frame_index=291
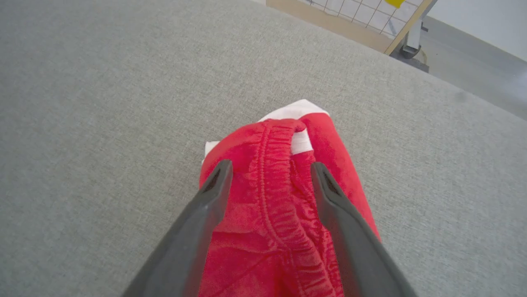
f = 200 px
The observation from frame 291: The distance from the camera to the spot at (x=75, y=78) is 7.0 inches.
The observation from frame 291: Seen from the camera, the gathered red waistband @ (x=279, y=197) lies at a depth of 4.1 inches.
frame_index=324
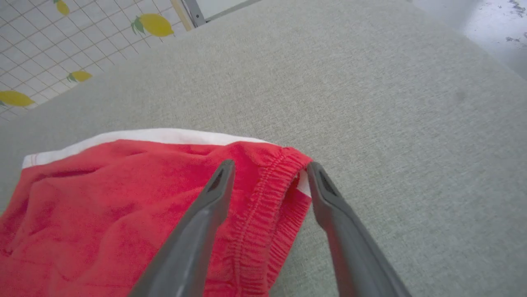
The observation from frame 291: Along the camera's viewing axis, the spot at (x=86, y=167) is 5.9 inches out.
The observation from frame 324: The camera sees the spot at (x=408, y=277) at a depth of 4.4 inches.
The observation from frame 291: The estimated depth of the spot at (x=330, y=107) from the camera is 7.3 inches.
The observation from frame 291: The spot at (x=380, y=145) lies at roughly 6.9 inches from the camera.
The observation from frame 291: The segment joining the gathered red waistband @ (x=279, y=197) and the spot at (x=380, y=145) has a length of 4.7 inches.
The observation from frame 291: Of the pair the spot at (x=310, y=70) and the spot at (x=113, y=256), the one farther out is the spot at (x=310, y=70).
